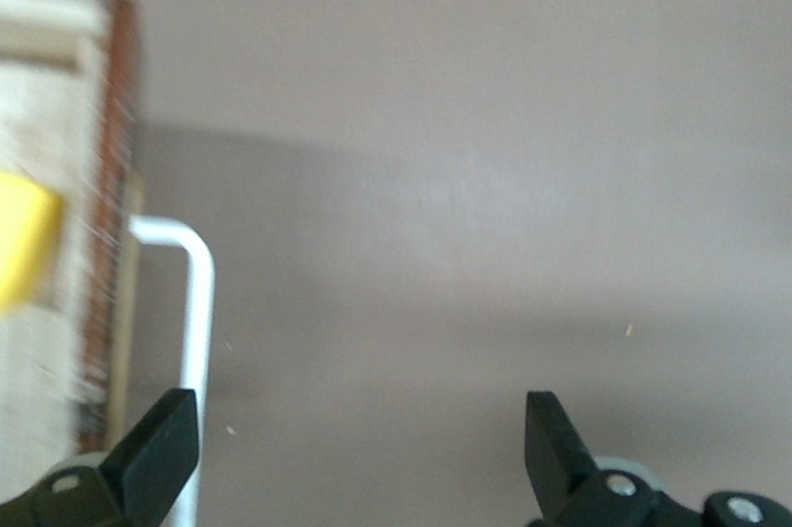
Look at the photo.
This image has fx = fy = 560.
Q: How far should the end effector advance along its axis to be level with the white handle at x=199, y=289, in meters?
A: around 0.198 m
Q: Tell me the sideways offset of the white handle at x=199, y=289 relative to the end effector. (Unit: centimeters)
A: left by 11.9 cm
